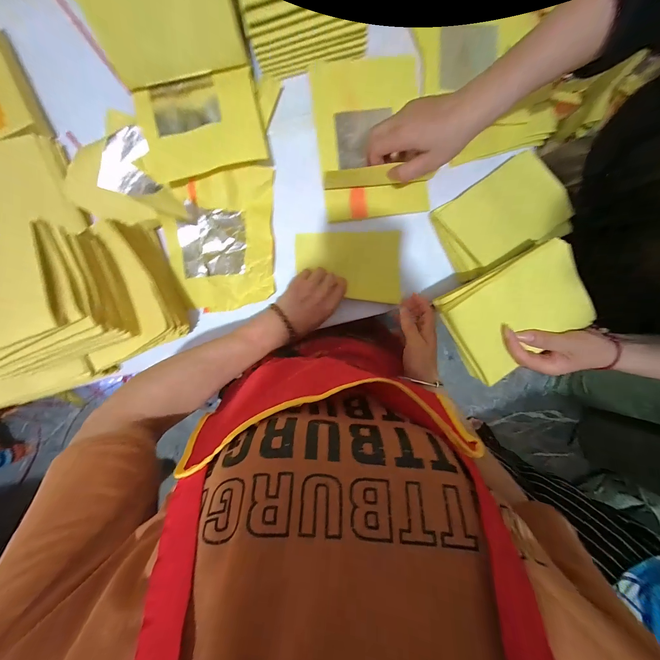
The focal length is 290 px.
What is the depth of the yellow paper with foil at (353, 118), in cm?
41.3
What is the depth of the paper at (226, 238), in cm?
43.4
